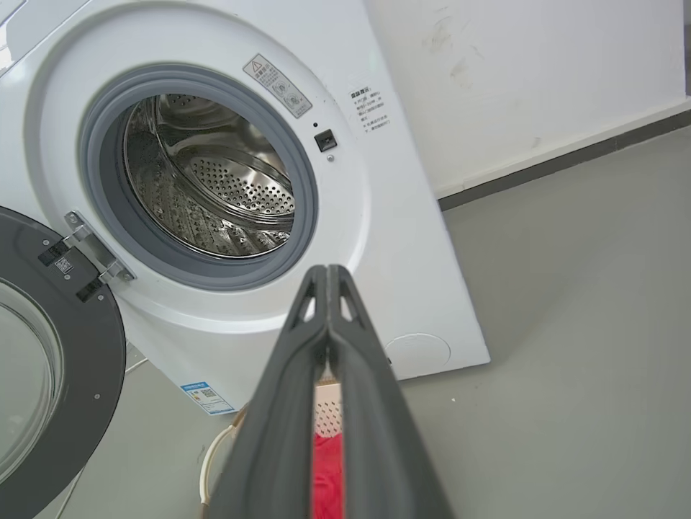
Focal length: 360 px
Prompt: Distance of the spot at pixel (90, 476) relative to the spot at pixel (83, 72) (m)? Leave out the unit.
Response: 0.971

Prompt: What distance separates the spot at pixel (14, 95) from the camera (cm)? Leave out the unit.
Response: 40.5

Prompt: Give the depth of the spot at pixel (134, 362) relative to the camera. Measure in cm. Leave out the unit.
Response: 122.3

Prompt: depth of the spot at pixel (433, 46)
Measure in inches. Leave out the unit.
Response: 34.3

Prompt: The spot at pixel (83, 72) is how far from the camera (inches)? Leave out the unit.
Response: 15.8

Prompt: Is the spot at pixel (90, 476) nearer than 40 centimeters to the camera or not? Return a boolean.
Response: False

